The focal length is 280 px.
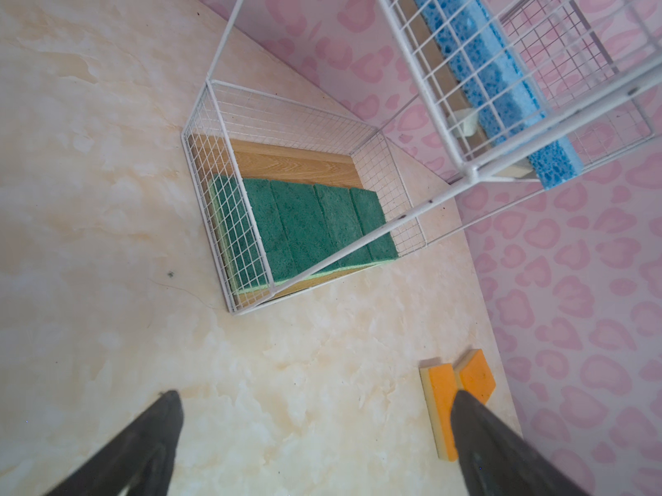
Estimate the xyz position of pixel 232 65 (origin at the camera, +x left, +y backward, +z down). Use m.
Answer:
(0.147, -0.400, -0.252)

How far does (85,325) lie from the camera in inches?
7.73

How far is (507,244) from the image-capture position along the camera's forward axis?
77.5 centimetres

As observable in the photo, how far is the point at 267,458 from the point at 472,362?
0.43 m

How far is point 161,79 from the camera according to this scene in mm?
311

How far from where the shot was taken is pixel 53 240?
19.9 cm

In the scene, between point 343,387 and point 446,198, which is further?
point 343,387

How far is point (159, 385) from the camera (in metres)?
0.21

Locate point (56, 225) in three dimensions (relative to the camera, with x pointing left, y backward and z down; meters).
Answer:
(0.215, -0.203, -0.016)

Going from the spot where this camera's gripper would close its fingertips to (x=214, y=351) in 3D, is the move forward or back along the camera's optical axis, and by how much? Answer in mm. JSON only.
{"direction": "forward", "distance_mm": 158}

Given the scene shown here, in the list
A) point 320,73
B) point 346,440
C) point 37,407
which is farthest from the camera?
point 320,73

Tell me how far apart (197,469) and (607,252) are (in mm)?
827

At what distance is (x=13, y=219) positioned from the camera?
18.7 centimetres

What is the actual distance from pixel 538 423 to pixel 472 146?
78.6 cm

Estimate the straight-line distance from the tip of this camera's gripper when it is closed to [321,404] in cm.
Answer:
24.4

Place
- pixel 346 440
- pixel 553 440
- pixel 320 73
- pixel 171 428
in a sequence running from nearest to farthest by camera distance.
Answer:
pixel 171 428 < pixel 346 440 < pixel 320 73 < pixel 553 440

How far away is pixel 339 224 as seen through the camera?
38.7 cm

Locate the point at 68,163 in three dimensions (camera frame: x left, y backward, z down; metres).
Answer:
(0.224, -0.222, -0.067)

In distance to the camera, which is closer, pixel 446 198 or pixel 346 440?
pixel 446 198

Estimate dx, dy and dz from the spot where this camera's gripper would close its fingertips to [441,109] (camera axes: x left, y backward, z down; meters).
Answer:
(-0.055, -0.032, -0.108)

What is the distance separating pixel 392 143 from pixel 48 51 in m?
0.62

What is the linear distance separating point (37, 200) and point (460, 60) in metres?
0.30

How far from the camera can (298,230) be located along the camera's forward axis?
1.078ft

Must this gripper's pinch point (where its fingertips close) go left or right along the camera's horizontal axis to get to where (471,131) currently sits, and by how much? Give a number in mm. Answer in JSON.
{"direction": "right", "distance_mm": 65}

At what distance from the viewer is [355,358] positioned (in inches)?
14.52

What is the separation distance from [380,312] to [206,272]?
0.880 feet

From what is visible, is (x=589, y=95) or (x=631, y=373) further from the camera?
(x=631, y=373)
